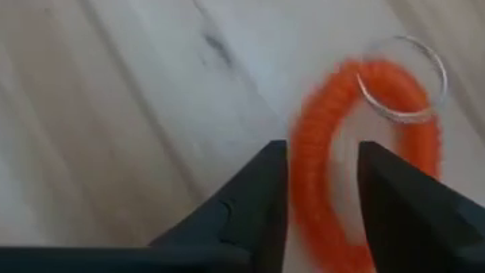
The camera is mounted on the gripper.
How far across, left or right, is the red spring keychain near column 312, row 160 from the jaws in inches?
left: 0.1 in
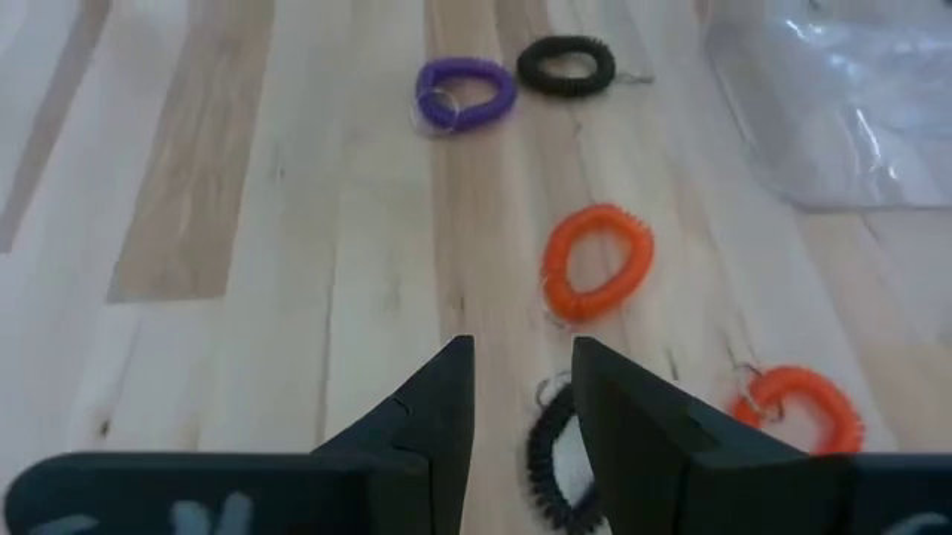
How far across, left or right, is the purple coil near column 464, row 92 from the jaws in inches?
left: 0.7 in
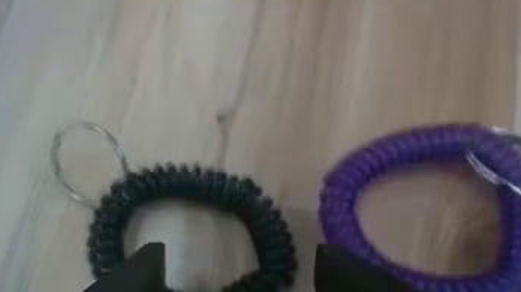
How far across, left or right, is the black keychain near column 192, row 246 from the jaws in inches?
left: 0.5 in
